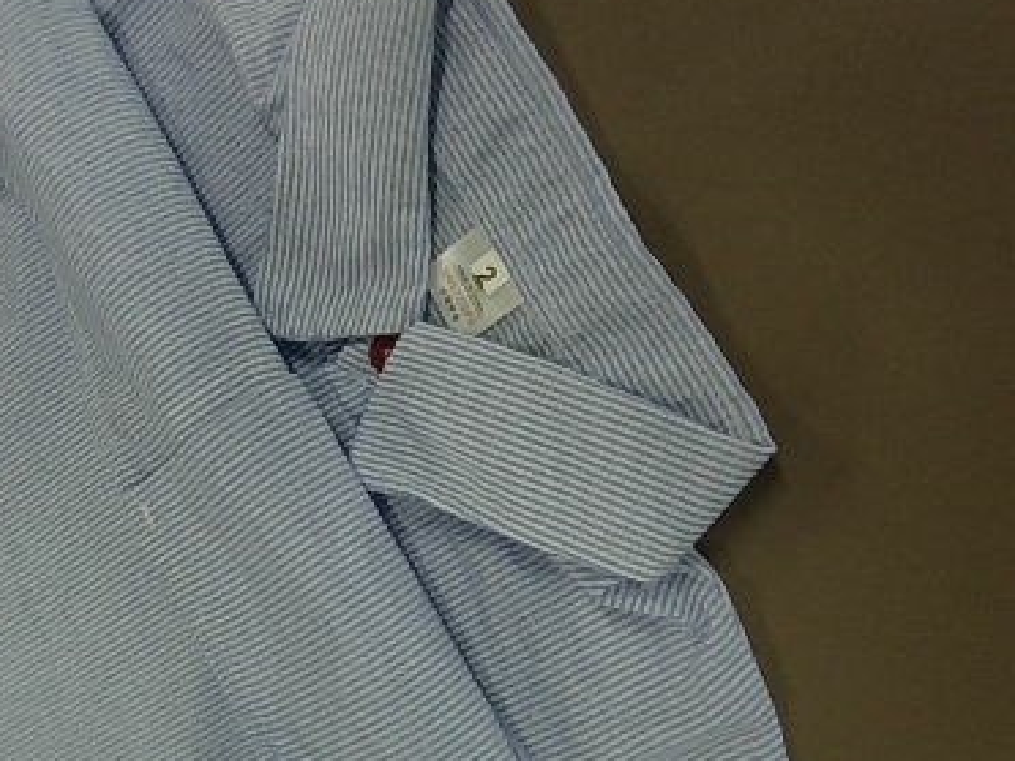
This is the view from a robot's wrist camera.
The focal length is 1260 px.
Operator: Which of the shirt and the small white tag is at the front, depth-wise?
Robot: the small white tag
Operator: How wide do my fingers need to spread to hold the small white tag? Roughly is fine.
Robot: 2 cm
Operator: what is distance between the small white tag at (x=478, y=282) and the shirt at (x=4, y=636)
Roughly is fine.
Robot: 21 cm
